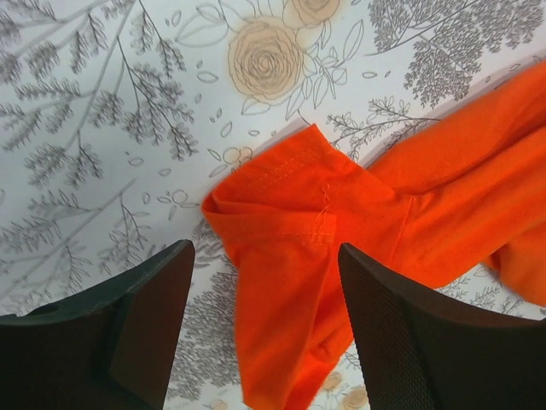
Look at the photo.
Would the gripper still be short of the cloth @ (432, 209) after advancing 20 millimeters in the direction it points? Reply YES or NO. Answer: YES.
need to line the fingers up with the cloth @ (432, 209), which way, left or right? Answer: right
